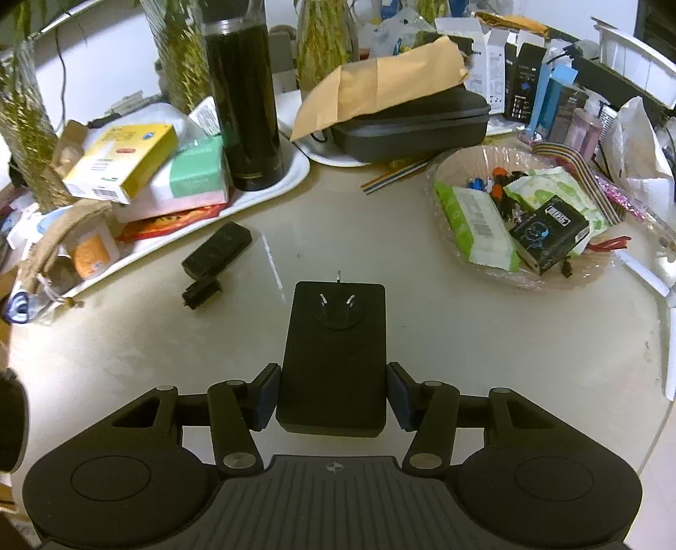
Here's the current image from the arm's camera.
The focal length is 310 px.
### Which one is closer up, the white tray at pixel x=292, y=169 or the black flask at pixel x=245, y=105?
The black flask

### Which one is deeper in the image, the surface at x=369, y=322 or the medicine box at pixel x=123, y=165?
The medicine box at pixel x=123, y=165

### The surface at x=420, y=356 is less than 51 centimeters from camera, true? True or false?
True

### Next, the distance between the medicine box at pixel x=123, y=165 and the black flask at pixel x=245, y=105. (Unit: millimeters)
Roughly 137 millimeters

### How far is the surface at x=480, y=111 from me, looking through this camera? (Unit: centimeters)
Roughly 31.0 centimeters

